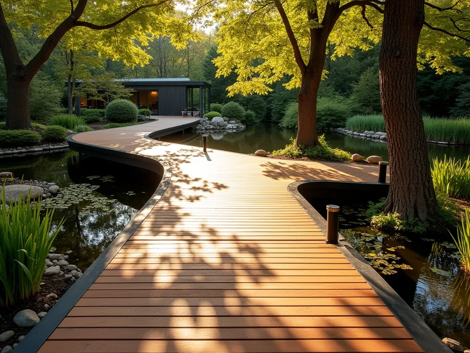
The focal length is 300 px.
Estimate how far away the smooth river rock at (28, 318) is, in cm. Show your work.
Edges: (13, 319), (39, 319)
Actual span: about 21.1 cm
Apparent span = 39 - 13 = 26 px
Depth = focal length * actual span / apparent span = 300 * 21.1 / 26 = 243.5 cm
